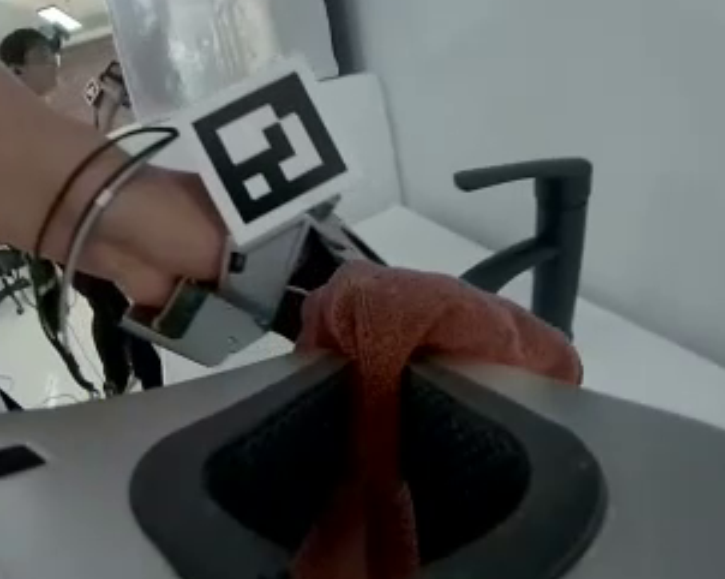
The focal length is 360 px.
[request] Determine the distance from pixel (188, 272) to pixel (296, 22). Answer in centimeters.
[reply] Approx. 52.9 cm
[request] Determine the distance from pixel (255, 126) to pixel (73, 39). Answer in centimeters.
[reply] Approx. 571.6 cm
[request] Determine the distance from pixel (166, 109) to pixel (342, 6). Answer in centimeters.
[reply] Approx. 37.3 cm
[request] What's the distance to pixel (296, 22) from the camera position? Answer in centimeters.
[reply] Approx. 48.1 cm
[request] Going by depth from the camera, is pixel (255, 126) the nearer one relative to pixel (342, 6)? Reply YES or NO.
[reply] YES
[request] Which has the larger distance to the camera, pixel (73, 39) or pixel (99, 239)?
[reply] Pixel (73, 39)
